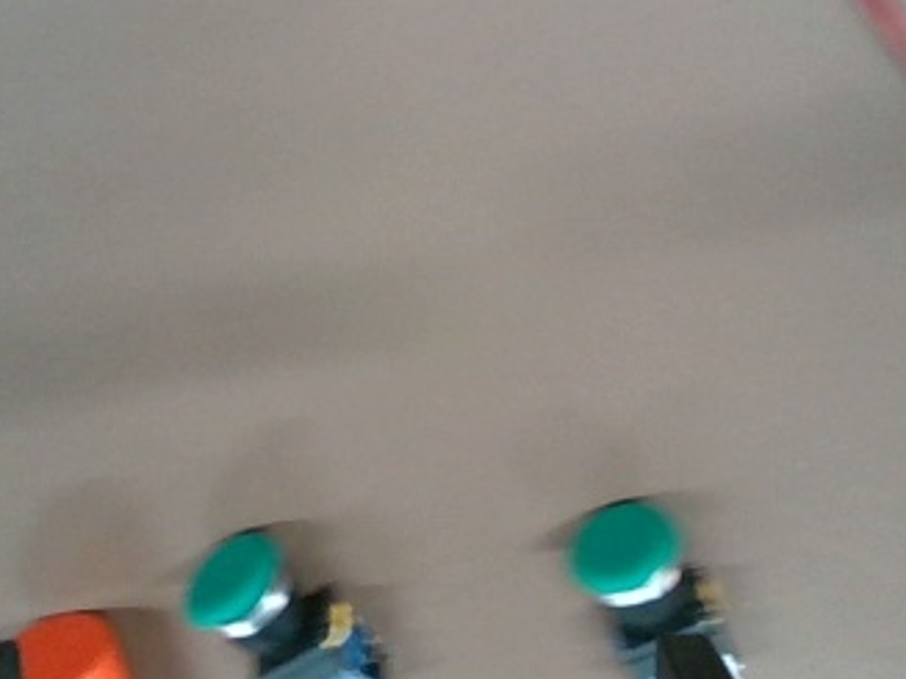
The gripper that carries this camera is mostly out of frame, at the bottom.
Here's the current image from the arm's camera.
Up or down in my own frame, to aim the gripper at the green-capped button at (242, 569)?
down
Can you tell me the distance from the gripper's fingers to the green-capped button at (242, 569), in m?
0.218
